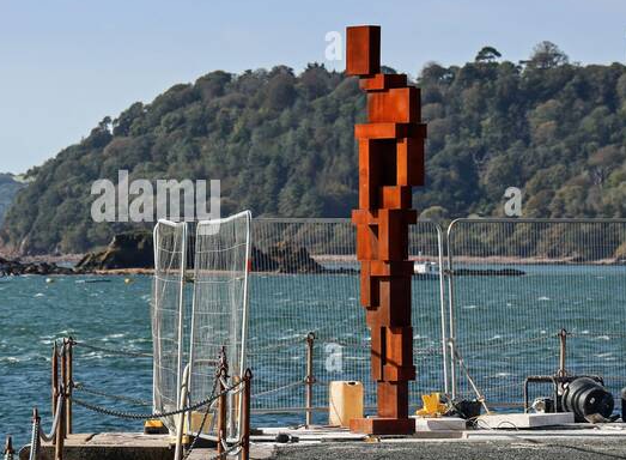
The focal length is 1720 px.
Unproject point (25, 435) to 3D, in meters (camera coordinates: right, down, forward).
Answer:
(-7.50, 5.38, 44.48)

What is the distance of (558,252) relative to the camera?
1344 inches

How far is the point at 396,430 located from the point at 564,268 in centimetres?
1813

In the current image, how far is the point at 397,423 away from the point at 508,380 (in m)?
25.3

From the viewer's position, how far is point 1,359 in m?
77.5

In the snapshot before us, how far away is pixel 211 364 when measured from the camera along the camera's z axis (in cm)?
2282

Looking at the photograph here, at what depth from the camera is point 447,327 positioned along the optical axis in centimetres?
2552

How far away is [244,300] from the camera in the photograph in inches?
821

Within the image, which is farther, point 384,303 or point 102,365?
point 102,365

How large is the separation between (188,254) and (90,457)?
6666 mm

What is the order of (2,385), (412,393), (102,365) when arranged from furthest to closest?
1. (102,365)
2. (2,385)
3. (412,393)

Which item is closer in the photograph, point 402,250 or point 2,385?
point 402,250

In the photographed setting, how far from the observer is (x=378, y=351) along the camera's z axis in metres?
23.9

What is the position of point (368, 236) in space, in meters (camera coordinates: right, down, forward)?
(0.76, 0.09, 24.00)

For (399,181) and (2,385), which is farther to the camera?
(2,385)

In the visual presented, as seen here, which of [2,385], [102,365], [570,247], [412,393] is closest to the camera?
[570,247]

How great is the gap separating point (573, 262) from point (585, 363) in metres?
17.7

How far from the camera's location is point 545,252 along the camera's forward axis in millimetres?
35512

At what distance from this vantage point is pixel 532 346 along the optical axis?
68120 millimetres

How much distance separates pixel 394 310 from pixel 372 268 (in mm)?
663

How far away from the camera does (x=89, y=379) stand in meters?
65.8

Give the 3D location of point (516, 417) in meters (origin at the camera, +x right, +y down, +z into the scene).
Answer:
(2.89, 2.68, 24.86)

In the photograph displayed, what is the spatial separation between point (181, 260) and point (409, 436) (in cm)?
399
